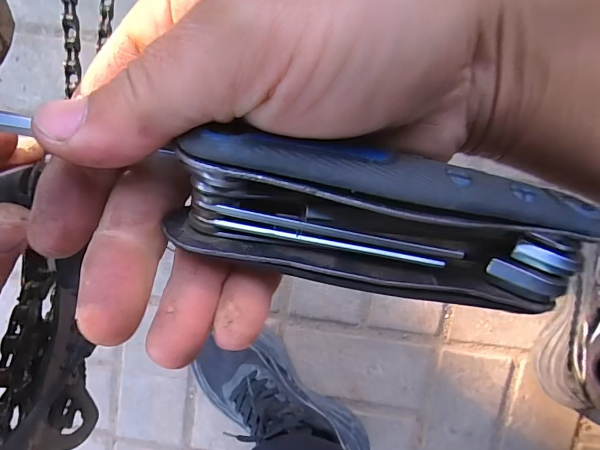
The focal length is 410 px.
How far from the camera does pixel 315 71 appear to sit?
0.273ft

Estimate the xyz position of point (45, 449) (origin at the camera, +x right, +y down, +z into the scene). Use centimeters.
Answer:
(-9.5, 8.4, 14.9)

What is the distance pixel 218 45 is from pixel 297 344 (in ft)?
1.581

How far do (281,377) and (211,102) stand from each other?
41.9 cm

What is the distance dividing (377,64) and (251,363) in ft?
1.367

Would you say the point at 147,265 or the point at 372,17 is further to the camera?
the point at 147,265

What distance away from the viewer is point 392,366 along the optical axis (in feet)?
1.719

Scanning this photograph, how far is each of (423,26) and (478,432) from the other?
0.584 meters

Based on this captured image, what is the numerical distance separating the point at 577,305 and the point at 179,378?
18.77 inches

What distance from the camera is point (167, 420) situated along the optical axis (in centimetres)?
52.8

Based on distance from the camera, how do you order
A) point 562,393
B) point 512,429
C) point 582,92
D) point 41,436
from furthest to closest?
point 512,429 > point 562,393 > point 41,436 > point 582,92

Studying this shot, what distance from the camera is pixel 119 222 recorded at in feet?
0.341

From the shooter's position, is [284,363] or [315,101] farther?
[284,363]

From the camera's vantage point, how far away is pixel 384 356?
20.57 inches

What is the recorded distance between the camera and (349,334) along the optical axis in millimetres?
523

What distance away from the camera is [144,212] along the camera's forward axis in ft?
0.352

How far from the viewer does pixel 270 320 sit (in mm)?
510

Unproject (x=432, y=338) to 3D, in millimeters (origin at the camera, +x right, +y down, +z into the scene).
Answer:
(163, 141, 519)

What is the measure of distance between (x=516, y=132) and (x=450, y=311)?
435mm

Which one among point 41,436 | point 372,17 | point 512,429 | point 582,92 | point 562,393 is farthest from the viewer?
point 512,429

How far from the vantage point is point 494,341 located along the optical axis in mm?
515

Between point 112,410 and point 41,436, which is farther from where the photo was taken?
point 112,410

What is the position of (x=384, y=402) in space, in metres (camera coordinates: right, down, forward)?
(0.106, 0.225, 0.531)
